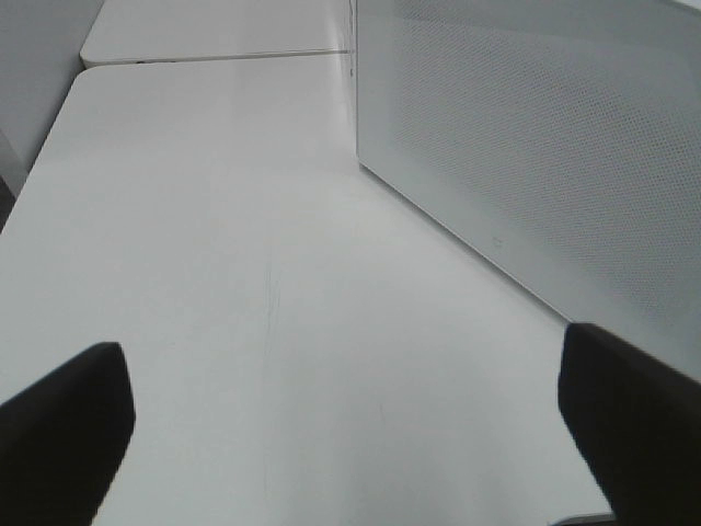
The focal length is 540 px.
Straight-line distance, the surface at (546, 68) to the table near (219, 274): three hundred six millimetres.
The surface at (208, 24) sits seven hundred seventy-three millimetres from the camera.
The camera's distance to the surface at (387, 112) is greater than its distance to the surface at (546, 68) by one hundred forty-six millimetres.
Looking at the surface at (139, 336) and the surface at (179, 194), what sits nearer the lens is the surface at (139, 336).
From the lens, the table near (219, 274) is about four hundred seventy-five millimetres away.
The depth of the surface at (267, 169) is five hundred sixty-six millimetres.
